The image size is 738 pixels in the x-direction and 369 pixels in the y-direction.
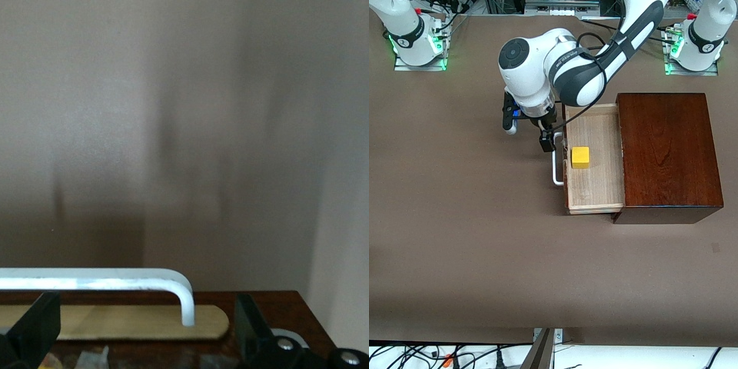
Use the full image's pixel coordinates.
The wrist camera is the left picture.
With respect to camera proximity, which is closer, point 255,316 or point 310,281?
point 255,316

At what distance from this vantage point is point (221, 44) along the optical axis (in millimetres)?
263

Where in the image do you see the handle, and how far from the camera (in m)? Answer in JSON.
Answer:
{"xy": [57, 278], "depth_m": 0.166}

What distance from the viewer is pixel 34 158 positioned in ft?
0.938

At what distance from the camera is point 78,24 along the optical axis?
254mm

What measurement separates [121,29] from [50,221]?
201 millimetres

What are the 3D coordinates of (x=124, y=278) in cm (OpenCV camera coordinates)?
(-3.5, 5.4, 17.0)

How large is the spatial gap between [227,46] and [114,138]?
132mm

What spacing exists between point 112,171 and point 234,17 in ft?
0.581

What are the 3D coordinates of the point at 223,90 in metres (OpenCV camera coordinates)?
(0.035, -0.086, 0.274)

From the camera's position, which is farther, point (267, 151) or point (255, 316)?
point (267, 151)

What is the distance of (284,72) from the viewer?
0.272 meters

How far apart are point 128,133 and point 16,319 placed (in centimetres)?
17.7

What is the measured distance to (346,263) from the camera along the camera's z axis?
330mm

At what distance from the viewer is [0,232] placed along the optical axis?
0.307 meters

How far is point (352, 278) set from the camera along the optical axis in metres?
0.336

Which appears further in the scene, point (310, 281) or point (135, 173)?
point (310, 281)

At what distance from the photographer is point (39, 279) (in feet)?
0.544
